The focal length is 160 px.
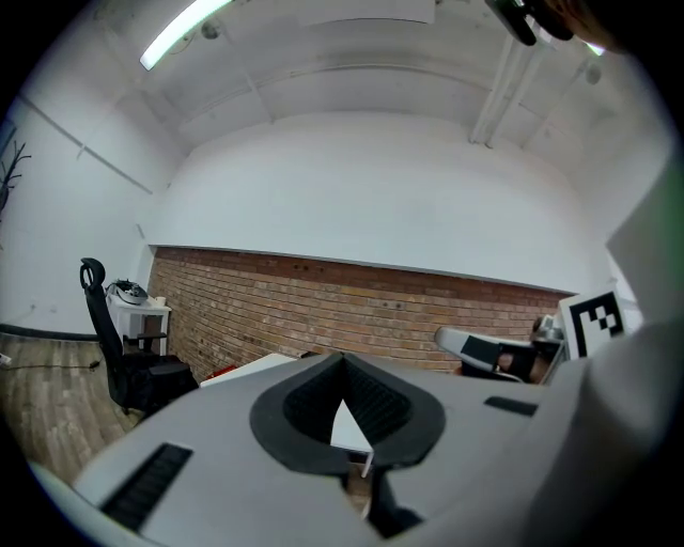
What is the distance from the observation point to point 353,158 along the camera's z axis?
3.728 feet

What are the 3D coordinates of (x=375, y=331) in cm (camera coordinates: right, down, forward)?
(21.6, 37.5, 98.5)

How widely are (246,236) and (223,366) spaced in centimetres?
108.3

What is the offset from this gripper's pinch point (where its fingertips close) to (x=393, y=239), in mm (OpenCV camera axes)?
(312, -258, 845)

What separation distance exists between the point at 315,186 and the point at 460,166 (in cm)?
119.8

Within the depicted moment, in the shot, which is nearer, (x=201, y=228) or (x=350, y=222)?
(x=350, y=222)

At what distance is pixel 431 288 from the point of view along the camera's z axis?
0.998 m

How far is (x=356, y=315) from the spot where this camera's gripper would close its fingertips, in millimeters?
944

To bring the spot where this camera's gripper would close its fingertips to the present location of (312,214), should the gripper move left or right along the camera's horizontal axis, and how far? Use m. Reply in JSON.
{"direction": "left", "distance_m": 0.208}

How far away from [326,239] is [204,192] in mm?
1564

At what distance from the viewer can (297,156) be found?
1.222 metres

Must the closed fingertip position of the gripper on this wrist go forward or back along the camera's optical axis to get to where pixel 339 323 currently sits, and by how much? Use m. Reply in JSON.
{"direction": "forward", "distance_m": 0.914}

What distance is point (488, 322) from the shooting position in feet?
2.916

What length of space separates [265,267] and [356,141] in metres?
1.324

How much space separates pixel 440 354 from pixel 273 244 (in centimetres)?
134.8

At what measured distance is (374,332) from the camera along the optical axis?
0.984m

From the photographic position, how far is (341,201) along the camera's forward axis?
1056mm

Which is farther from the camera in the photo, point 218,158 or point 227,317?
point 218,158

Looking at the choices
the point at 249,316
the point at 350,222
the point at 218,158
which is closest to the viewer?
the point at 350,222

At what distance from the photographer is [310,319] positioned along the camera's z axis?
41.42 inches

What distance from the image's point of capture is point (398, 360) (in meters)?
0.925

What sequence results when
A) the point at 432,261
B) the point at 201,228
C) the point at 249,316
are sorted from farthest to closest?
the point at 201,228 → the point at 249,316 → the point at 432,261

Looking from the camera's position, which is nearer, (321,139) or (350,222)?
(350,222)

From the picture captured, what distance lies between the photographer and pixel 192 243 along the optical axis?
1193 mm

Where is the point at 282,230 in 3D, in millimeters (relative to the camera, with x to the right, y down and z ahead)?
(-411, -299, 1067)

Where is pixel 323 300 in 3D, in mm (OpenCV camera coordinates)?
(-124, 187, 1072)

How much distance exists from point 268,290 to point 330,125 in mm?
1673
